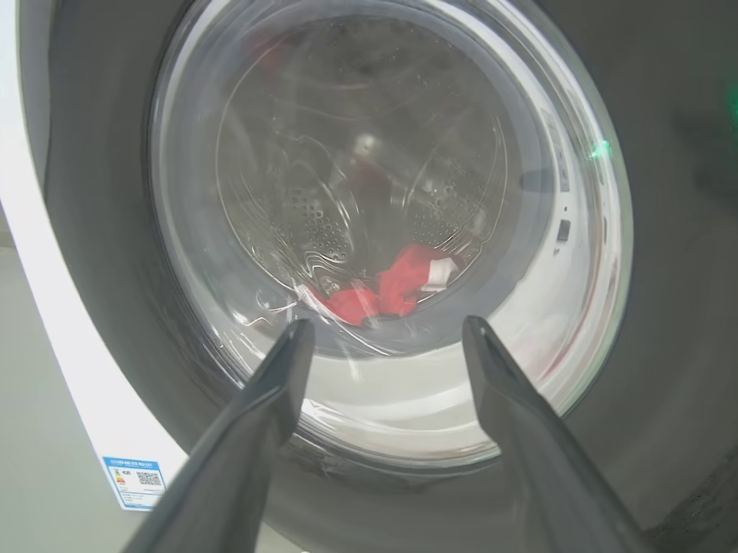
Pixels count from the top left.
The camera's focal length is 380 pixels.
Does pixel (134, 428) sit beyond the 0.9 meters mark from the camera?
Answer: no
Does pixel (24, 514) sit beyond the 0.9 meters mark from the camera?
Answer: no
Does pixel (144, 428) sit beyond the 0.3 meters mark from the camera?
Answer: yes
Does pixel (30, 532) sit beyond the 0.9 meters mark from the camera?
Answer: no
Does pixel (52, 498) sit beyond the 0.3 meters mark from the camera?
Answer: yes
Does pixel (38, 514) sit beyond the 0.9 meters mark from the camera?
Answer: no
